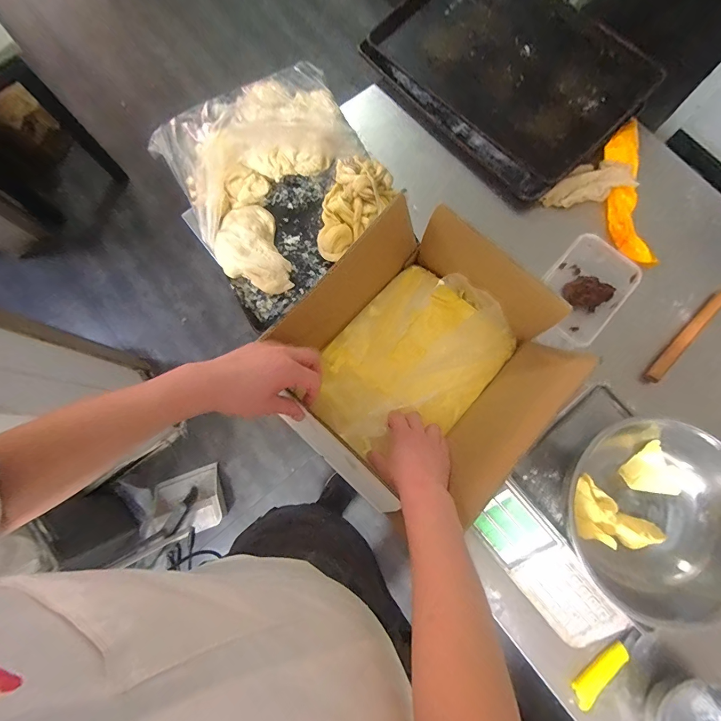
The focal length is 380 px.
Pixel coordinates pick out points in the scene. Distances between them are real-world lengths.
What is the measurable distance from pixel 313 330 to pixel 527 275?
329mm

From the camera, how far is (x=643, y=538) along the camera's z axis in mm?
591

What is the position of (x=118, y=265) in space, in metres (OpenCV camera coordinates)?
(-1.109, -0.434, 1.733)

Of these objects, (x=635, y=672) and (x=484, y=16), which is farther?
(x=484, y=16)

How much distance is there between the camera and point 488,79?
0.927m

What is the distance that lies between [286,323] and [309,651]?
1.256 feet

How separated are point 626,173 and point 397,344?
66.6 centimetres

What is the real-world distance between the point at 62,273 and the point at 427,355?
1.859m

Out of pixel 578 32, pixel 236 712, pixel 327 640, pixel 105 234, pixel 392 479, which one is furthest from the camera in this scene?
pixel 105 234

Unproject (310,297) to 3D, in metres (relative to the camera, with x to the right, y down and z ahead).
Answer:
(-0.073, -0.092, 0.548)

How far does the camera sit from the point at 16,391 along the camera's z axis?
36.04 inches

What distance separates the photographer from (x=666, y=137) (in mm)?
1693

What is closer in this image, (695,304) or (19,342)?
(695,304)

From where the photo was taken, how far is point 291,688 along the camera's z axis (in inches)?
10.02

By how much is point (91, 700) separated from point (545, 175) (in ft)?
3.452

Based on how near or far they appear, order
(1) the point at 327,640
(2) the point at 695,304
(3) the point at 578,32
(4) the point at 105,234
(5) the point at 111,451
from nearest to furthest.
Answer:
(1) the point at 327,640 < (5) the point at 111,451 < (2) the point at 695,304 < (3) the point at 578,32 < (4) the point at 105,234

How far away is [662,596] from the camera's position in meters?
0.576

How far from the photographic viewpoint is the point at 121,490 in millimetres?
1452

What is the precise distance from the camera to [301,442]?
5.339 feet

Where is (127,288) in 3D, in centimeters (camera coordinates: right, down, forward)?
(-105.7, -32.6, 171.7)

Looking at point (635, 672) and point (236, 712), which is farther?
point (635, 672)

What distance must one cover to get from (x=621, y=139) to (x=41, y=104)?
7.383 ft

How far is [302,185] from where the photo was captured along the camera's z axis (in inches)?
35.63
